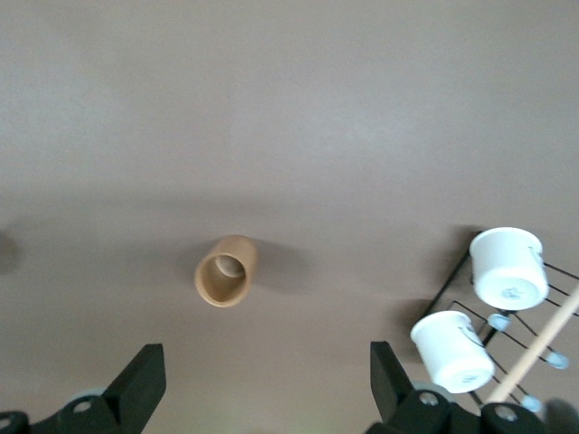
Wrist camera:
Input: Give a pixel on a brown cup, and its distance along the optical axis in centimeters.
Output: 224,271, 59.6 centimeters
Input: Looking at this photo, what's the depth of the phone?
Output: not in frame
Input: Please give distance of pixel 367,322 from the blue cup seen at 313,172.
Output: blue cup not visible
